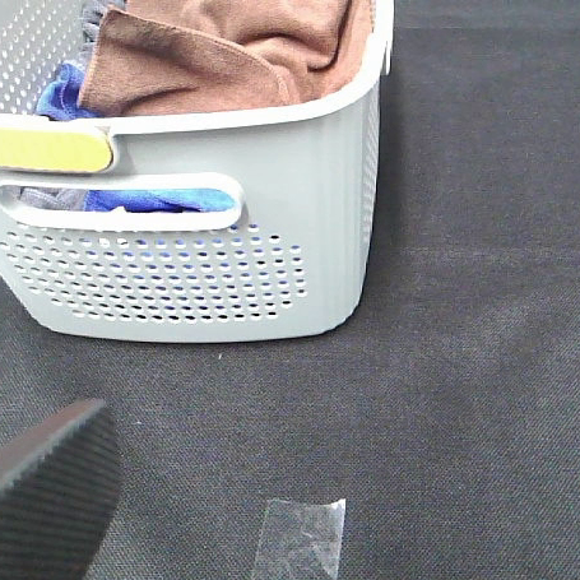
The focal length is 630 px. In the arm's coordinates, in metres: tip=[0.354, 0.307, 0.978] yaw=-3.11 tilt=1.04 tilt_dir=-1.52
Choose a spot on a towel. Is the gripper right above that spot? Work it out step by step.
Towel: pixel (170, 56)
Going straight down, the gripper lands: below the picture
Error right in the picture ≈ -0.140 m
Error up in the picture ≈ 0.356 m
Picture right, in the arm's axes = (cos(yaw), sin(yaw)) = (cos(-3.11), sin(-3.11)) = (-1.000, -0.032)
Picture up, in the arm's axes = (-sin(yaw), cos(yaw)) = (0.032, -1.000)
Move = error right · picture right + error up · picture up = -0.140 · (-1.000, -0.032) + 0.356 · (0.032, -1.000) = (0.151, -0.352) m
Goal = tip + move = (0.354, 0.307) + (0.151, -0.352) = (0.505, -0.045) m
Distance to move = √(0.151² + (-0.352)²) = 0.383 m
Lined up (within 0.02 m)? 0.383 ≥ 0.02, so no
